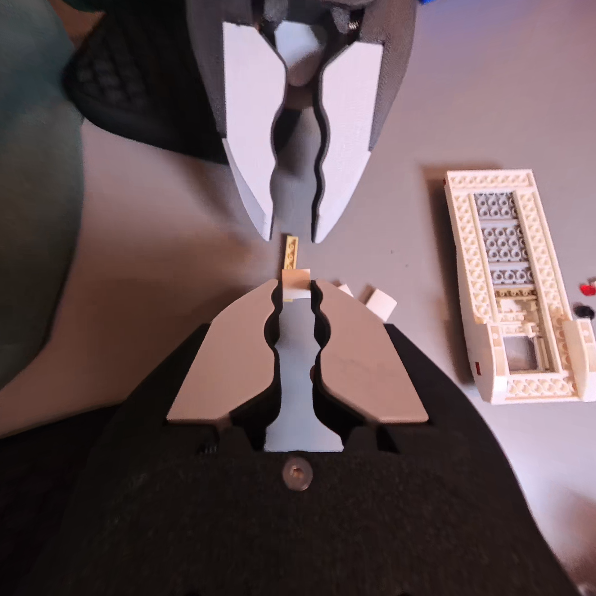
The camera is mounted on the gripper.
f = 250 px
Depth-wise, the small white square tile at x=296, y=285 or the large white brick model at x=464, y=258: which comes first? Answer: The small white square tile.
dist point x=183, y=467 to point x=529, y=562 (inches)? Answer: Approx. 2.5 in.
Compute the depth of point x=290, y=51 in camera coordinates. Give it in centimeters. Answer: Approx. 13.0 cm.
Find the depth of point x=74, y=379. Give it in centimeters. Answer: Approx. 16.3 cm.
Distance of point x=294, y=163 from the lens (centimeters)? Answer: Approx. 20.1 cm.
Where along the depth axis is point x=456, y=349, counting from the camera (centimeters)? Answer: Approx. 17.2 cm.
